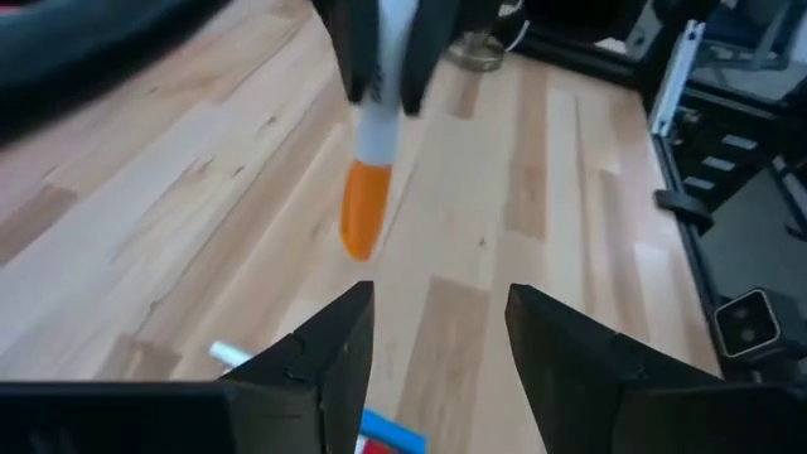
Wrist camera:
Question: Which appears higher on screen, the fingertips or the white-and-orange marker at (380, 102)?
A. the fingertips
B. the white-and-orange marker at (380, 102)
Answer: B

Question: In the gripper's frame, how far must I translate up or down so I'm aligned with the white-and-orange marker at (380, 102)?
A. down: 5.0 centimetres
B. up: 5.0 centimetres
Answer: B

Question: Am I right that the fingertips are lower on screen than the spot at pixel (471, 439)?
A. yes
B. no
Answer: B

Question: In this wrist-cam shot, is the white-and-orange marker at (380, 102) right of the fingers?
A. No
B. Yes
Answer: A

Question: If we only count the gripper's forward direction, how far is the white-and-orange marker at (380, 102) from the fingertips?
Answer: 1.9 centimetres

